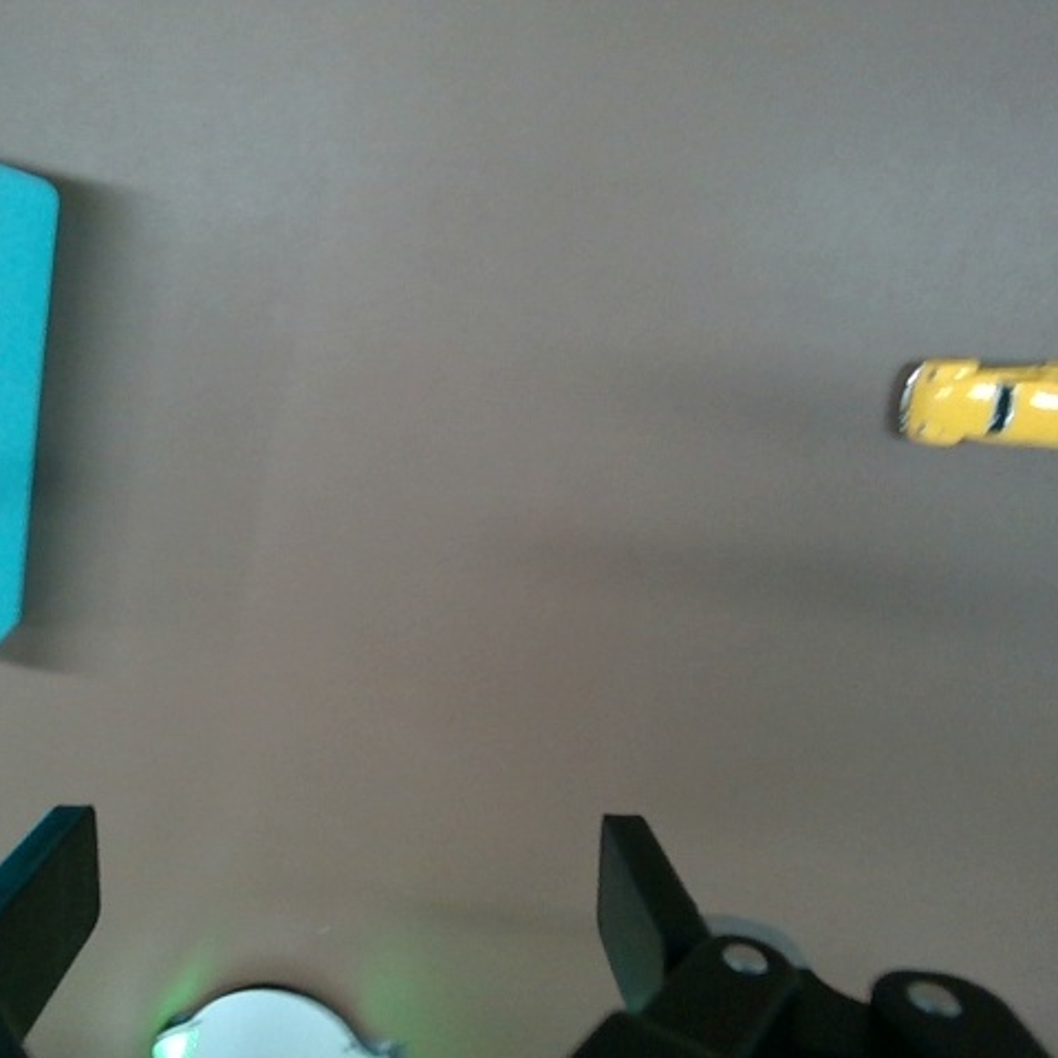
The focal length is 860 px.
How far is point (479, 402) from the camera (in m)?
0.529
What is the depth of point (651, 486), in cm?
53.6
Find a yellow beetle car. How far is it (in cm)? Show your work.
Position in the image: (1037, 406)
Edge pixels: (999, 444), (1001, 365)
Span in the image = √((1001 − 999)² + (444 − 365)²) = 79 px
Actual span ≈ 4.5 cm
Depth = focal length × actual span ÷ span in the image = 860 × 4.5 ÷ 79 = 49.0 cm
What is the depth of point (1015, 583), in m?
0.537
